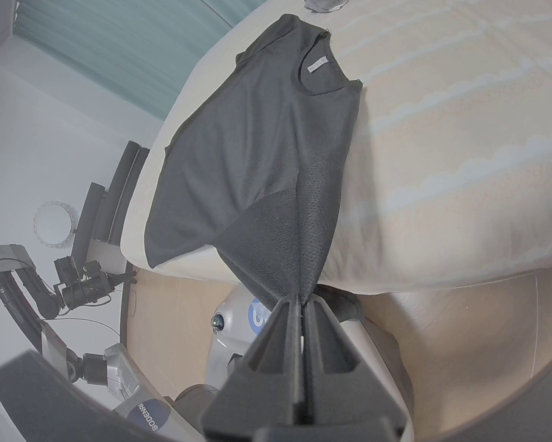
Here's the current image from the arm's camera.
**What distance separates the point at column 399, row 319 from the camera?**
about 426mm

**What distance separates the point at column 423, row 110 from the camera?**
about 123mm

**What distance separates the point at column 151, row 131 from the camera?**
about 2191mm

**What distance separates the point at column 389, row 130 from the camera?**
about 142mm

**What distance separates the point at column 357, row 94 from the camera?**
about 165mm

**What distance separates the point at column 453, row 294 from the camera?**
about 352mm

